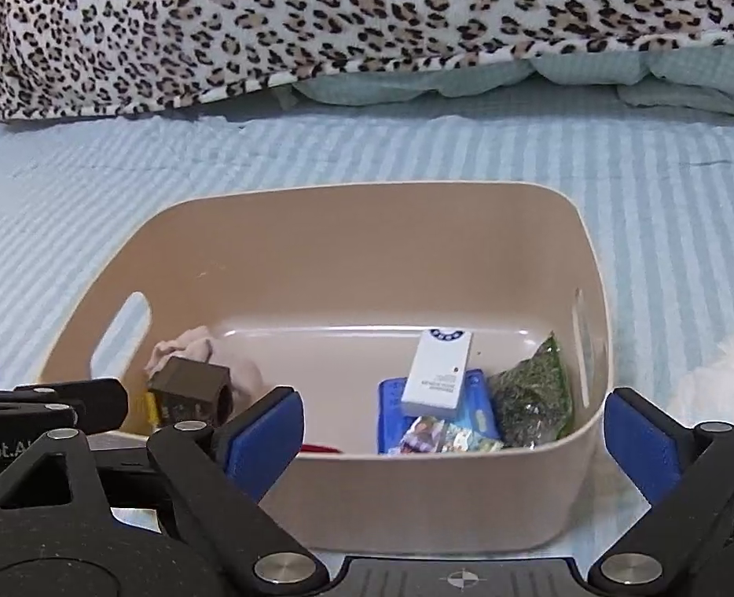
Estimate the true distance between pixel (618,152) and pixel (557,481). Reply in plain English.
I'd say 425 mm.

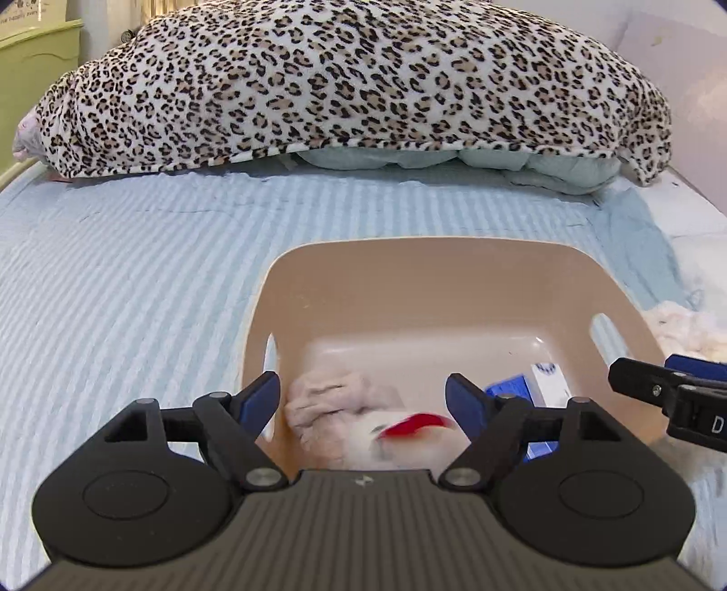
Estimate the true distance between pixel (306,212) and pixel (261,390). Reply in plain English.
I'd say 388 mm.

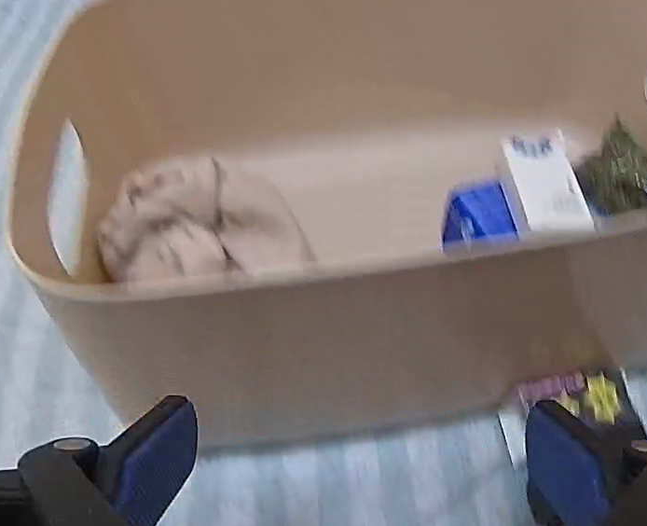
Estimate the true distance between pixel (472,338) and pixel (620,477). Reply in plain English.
I'd say 119 mm.

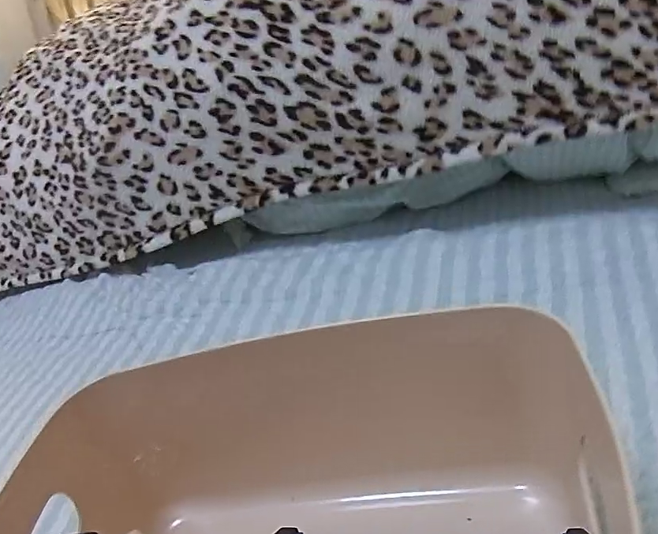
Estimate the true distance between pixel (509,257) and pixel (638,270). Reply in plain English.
I'd say 117 mm.

